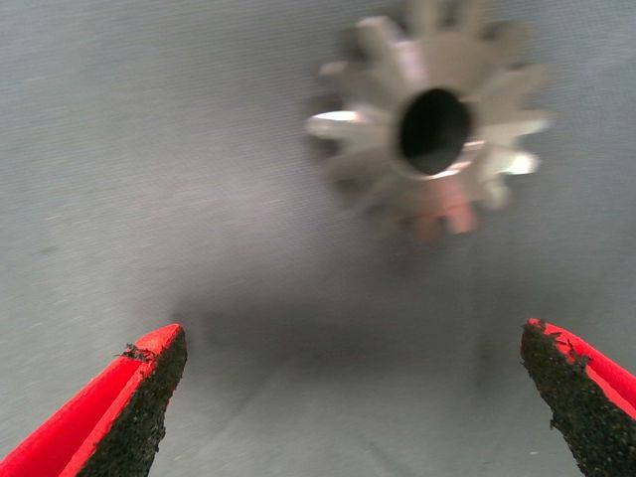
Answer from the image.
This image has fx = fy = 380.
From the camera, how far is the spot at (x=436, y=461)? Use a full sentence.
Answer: Relative to the camera, the spot at (x=436, y=461) sits at a depth of 5.9 in.
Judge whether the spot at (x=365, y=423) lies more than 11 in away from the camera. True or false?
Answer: false
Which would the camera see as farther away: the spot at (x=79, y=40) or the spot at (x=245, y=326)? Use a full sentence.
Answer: From the camera's viewpoint, the farther of the spot at (x=79, y=40) and the spot at (x=245, y=326) is the spot at (x=245, y=326).
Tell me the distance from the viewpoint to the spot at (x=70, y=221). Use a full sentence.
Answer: The distance from the camera to the spot at (x=70, y=221) is 3.7 in.
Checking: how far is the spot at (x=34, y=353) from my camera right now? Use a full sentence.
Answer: In this image, the depth of the spot at (x=34, y=353) is roughly 4.2 in.
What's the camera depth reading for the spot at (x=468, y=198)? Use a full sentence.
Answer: In this image, the depth of the spot at (x=468, y=198) is roughly 3.8 in.
